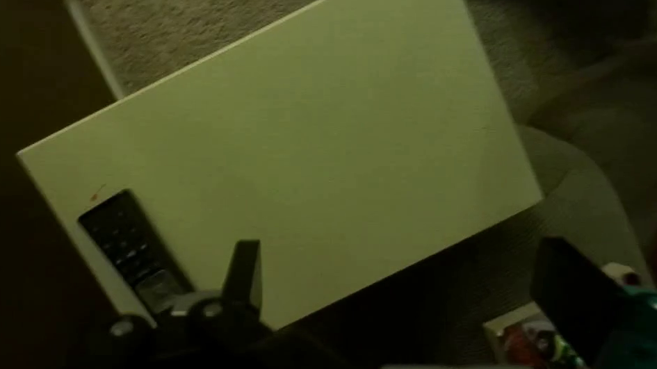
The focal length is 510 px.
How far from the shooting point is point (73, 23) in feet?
3.387

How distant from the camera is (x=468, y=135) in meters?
0.479

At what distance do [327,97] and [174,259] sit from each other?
0.669 feet

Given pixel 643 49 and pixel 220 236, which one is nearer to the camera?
pixel 220 236

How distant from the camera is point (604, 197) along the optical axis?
26.88 inches

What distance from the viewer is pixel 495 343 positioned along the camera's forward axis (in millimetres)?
593

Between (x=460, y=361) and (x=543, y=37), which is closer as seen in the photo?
(x=460, y=361)

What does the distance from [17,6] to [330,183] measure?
0.675 metres

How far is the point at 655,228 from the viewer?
2.952ft

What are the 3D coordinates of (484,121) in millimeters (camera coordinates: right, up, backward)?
(142, 58, -478)

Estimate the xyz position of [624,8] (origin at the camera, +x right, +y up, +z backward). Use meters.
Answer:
(0.683, 0.407, -1.226)

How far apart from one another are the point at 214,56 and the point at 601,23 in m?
1.101

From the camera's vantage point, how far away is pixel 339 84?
1.503 ft

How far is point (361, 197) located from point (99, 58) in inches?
33.21

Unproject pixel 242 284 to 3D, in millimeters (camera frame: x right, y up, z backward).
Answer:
(-22, -25, -128)

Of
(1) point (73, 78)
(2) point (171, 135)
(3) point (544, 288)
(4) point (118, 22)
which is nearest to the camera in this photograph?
(3) point (544, 288)

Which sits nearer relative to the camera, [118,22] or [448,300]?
[448,300]

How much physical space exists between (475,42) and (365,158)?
14.1 cm

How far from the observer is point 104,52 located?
1.135 m

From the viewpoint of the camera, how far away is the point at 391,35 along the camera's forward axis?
45.5 cm

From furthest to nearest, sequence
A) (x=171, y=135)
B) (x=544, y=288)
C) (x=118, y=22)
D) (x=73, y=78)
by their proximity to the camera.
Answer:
(x=118, y=22) > (x=73, y=78) > (x=171, y=135) > (x=544, y=288)

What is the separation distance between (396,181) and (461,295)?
0.713 ft

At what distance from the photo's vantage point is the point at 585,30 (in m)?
1.229
